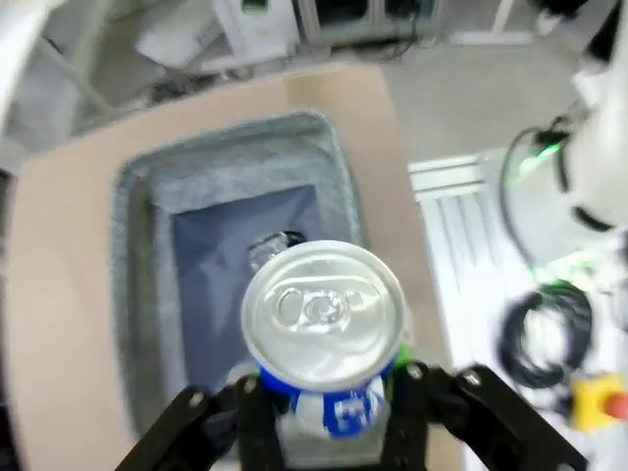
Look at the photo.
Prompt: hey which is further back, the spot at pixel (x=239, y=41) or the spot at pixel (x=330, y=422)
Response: the spot at pixel (x=239, y=41)

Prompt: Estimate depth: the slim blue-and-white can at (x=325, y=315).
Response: 0.11 meters

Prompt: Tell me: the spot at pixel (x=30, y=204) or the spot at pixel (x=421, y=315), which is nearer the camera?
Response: the spot at pixel (x=421, y=315)

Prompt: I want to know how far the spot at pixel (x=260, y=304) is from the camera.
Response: 0.11 meters

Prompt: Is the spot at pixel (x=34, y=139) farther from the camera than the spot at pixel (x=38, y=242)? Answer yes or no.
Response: yes

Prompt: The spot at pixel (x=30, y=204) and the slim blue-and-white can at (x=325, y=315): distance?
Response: 0.55 meters

